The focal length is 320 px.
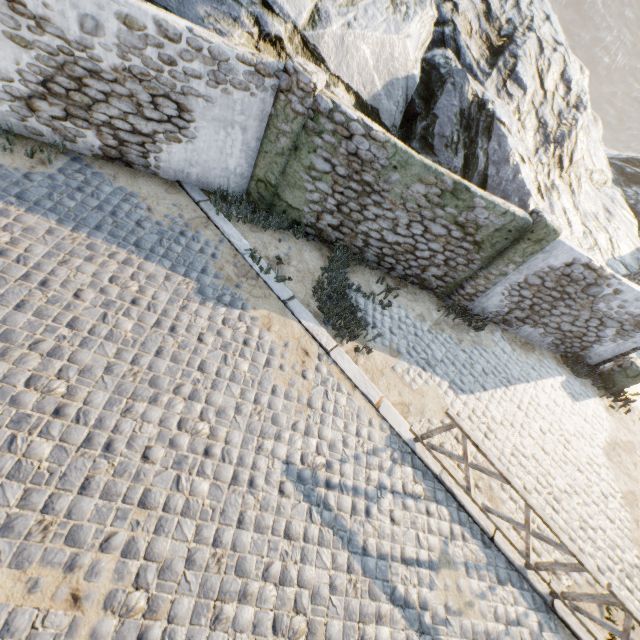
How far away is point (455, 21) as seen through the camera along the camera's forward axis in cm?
1080

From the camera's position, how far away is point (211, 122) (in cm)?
655

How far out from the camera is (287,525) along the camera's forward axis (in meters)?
4.65

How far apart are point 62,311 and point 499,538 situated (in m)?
8.49

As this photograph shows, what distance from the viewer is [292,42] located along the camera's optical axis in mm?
6703

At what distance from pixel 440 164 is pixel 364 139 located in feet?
11.2

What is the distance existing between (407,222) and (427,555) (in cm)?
681

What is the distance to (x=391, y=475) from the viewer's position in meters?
5.79

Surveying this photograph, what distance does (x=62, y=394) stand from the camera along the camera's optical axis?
4352mm

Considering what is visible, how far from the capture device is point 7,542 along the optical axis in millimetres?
3434

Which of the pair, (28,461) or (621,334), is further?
(621,334)

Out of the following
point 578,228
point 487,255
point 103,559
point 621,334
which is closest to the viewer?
point 103,559

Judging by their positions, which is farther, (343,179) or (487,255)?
(487,255)

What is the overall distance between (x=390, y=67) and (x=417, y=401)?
8.34 meters

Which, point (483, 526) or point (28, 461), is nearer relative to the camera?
point (28, 461)

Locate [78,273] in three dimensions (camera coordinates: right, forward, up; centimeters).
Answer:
(-404, 535, 78)

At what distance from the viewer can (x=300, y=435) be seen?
5465 mm

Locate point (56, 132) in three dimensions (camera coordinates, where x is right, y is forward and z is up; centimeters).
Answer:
(-528, 641, 375)

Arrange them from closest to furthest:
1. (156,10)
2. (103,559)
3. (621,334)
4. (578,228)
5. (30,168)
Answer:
(103,559)
(156,10)
(30,168)
(621,334)
(578,228)

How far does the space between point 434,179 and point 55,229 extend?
742 cm

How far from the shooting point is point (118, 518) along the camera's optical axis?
12.8 feet

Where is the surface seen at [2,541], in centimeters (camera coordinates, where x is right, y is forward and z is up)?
(-340, 342, -237)

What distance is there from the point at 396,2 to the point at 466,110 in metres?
3.18
